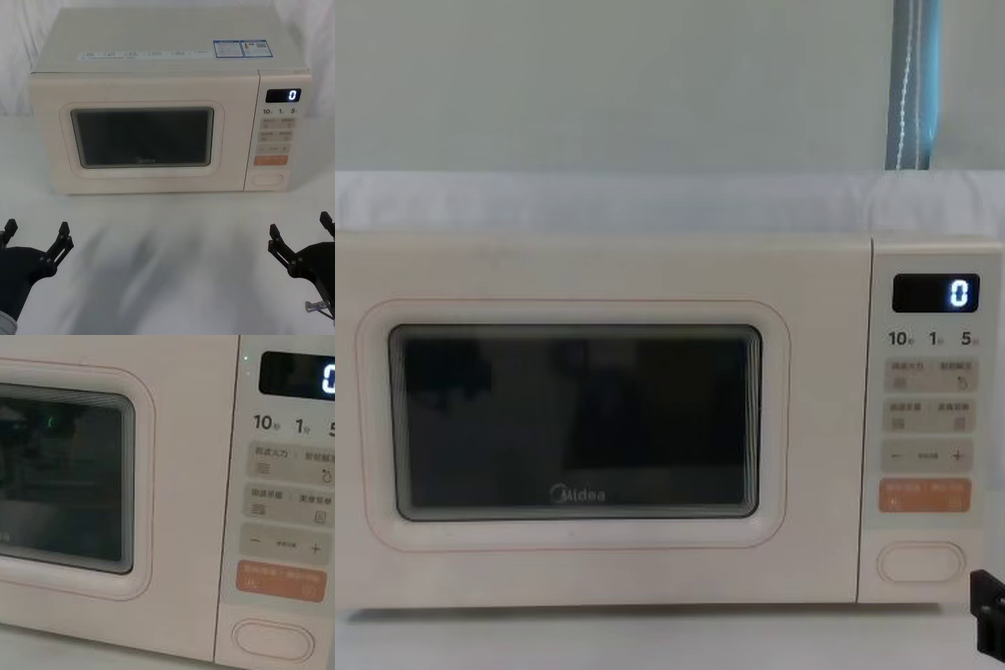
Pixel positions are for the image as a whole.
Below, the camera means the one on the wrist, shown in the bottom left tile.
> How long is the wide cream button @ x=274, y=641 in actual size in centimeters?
It's about 6cm long.
